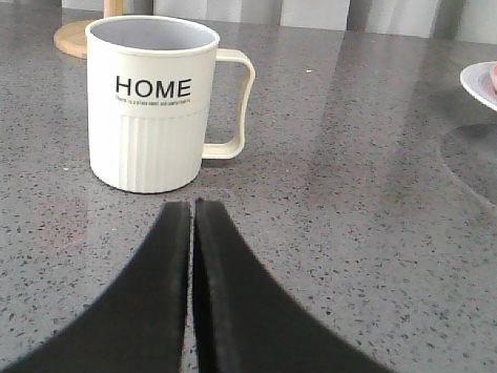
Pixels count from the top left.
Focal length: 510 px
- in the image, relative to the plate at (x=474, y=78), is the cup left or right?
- Left
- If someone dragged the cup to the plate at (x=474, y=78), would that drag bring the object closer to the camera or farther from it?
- Farther
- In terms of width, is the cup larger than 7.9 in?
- No
